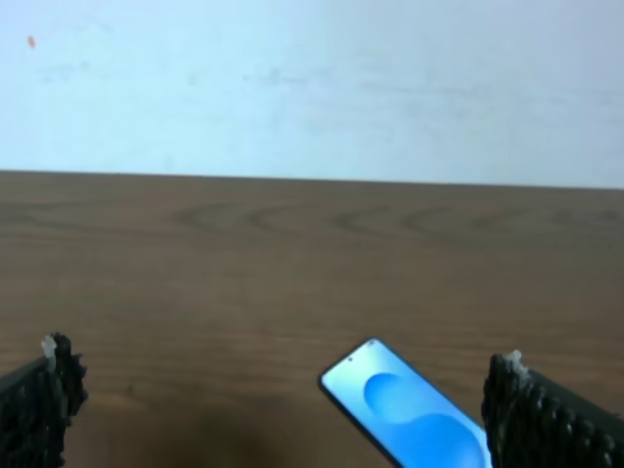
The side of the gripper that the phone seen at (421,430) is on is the right.
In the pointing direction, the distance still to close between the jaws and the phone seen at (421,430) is 14.9cm.
